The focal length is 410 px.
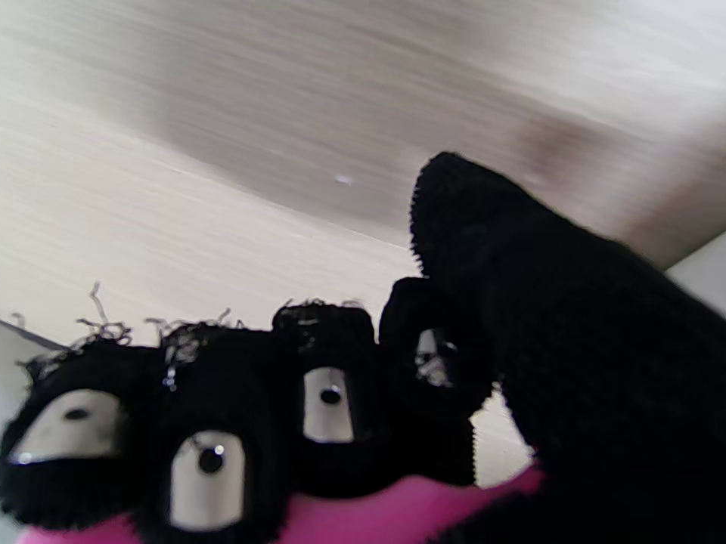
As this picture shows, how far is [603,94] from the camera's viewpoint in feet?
0.305

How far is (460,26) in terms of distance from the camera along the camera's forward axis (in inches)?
3.41

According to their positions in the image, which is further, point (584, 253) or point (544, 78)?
point (544, 78)

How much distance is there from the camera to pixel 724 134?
0.095 metres

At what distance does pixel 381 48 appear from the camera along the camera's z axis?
0.092 metres

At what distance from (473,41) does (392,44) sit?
1.6 cm

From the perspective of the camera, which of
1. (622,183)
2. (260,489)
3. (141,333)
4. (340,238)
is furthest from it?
(141,333)

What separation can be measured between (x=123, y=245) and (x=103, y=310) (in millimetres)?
103

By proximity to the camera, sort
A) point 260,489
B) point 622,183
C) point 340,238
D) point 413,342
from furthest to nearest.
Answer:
point 340,238 > point 622,183 > point 413,342 > point 260,489

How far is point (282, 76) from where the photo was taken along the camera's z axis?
3.99 inches

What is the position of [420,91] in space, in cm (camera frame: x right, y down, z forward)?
(1.3, -4.2, 9.8)

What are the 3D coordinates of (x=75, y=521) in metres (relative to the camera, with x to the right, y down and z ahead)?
(-0.045, 0.039, 0.057)

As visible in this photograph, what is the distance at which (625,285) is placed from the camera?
63 millimetres

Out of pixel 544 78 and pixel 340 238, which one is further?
pixel 340 238

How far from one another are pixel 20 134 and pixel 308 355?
0.469 ft

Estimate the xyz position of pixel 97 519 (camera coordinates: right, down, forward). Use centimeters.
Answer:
(-4.2, 4.0, 5.9)

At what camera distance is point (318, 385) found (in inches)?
3.15

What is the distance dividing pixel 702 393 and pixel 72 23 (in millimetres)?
147

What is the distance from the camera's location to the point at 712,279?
0.119 meters

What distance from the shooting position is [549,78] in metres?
0.092

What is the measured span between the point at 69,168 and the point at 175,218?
45mm

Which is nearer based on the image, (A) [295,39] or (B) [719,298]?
(A) [295,39]
